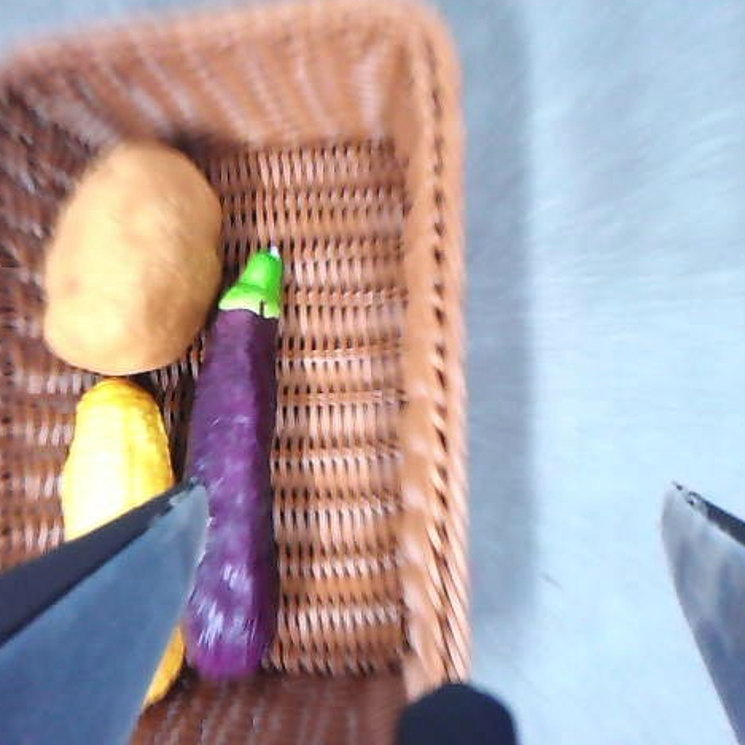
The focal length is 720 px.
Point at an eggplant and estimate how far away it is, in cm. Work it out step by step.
Pixel: (237, 473)
Endpoints: (187, 462), (271, 464)
Size in the image = √((271 - 187)² + (464 - 462)²) = 84 px
True size ≈ 3.1 cm
Depth = focal length · true size / size in the image = 720 · 3.1 / 84 = 26.6 cm
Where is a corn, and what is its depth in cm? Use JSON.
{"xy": [113, 460], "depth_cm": 27.3}
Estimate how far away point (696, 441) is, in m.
0.29
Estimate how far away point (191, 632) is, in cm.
26.2
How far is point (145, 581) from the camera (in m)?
0.08
